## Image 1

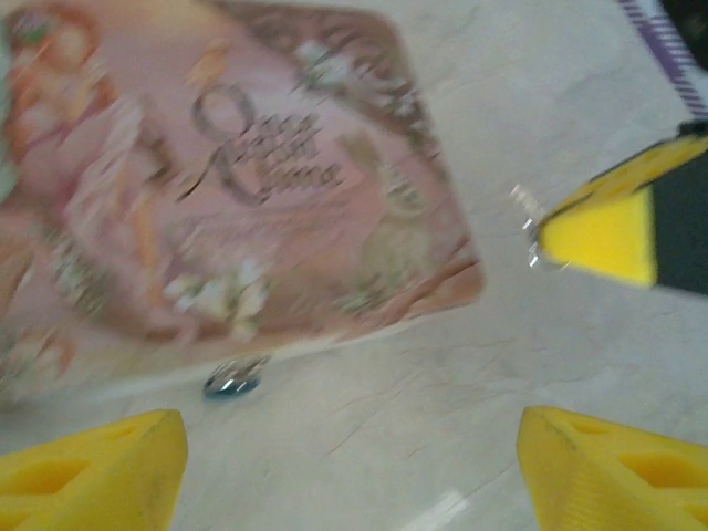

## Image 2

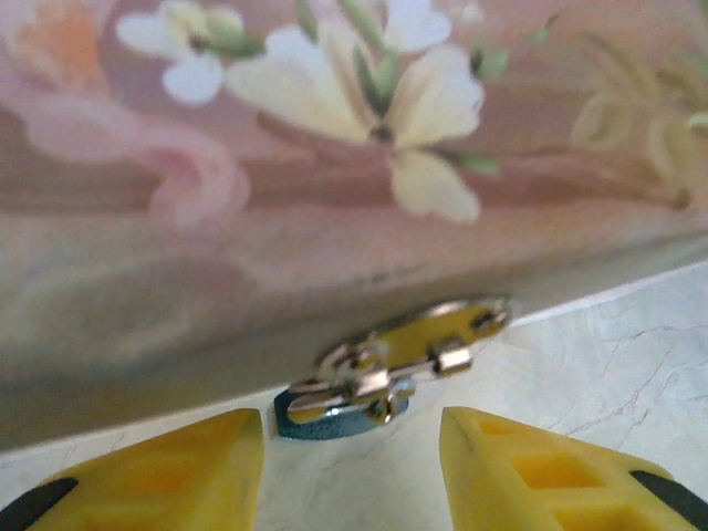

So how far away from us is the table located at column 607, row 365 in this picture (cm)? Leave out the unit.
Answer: 13.7
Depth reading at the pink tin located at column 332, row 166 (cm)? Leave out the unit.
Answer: 4.0
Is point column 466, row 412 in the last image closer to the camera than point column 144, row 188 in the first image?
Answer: yes
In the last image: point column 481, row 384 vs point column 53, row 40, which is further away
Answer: point column 481, row 384
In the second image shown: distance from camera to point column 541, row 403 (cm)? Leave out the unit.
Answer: 12.7
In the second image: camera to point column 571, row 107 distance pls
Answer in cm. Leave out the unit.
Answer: 5.0
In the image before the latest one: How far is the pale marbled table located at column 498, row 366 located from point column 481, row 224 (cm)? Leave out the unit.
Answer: 11.0
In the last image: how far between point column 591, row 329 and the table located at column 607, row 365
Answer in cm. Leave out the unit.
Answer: 1.2
